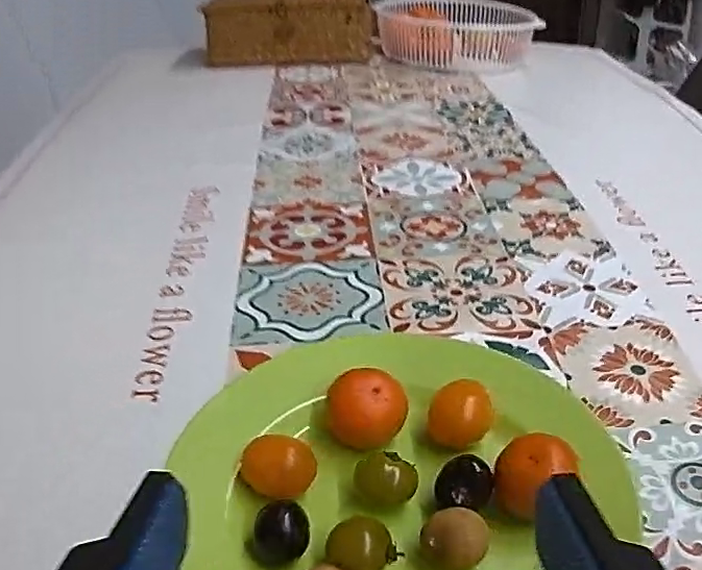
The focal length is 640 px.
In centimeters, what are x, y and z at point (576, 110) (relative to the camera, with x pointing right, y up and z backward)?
(29.0, 22.8, -77.4)

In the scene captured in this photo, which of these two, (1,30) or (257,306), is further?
(1,30)

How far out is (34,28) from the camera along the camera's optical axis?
62.66 inches

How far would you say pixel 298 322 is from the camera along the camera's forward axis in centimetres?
40.9

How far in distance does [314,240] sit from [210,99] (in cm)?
40.5

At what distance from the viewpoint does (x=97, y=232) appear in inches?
20.22

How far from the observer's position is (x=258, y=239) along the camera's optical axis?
498 mm

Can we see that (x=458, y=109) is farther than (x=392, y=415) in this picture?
Yes

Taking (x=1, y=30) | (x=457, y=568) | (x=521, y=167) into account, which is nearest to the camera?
(x=457, y=568)

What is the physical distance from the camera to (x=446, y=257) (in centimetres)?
47.2

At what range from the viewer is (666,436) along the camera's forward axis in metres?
0.320

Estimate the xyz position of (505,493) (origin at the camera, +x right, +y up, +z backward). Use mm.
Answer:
(68, -91, -265)

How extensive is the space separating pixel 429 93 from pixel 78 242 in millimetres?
497

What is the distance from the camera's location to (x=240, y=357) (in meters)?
0.381

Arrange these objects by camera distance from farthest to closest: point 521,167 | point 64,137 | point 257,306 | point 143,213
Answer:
point 64,137
point 521,167
point 143,213
point 257,306

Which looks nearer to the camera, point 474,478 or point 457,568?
point 457,568

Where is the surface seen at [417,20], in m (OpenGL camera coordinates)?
(0.095, 0.383, -0.869)

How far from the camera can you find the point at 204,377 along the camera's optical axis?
366 mm

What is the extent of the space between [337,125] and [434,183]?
17.5 cm

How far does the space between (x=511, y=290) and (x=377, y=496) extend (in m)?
0.214

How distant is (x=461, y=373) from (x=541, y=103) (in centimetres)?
56.4

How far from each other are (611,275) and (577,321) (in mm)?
72

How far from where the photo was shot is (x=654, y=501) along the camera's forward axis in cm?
28.4
